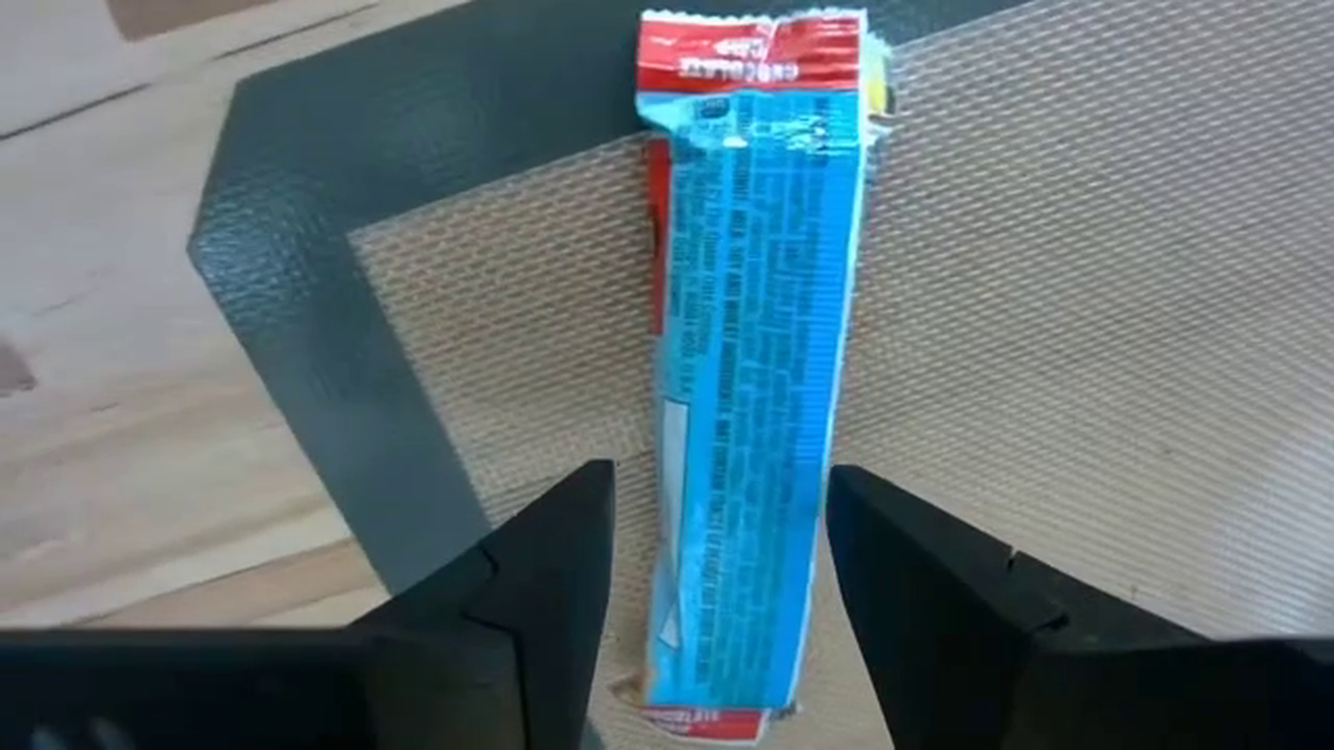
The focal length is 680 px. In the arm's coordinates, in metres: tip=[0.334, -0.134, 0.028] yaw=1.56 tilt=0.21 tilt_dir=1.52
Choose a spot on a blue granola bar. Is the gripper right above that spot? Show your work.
Blue granola bar: pixel (751, 355)
Going straight down, the gripper lands at: (727, 487)
Gap right in the picture ≈ 0.004 m
Gap up in the picture ≈ 0.023 m
Picture right, in the arm's axes = (cos(yaw), sin(yaw)) = (cos(1.56), sin(1.56)) = (0.011, 1.000)
Picture up, in the arm's axes = (-sin(yaw), cos(yaw)) = (-1.000, 0.011)
Move = gap right × picture right + gap up × picture up = 0.004 × (0.011, 1.000) + 0.023 × (-1.000, 0.011) = (-0.023, 0.004) m
Goal = tip + move = (0.334, -0.134) + (-0.023, 0.004) = (0.311, -0.130) m
Length of the move = √((-0.023)² + 0.004²) = 0.023 m
Lined up (within 0.02 m)? 0.023 ≥ 0.02, so no
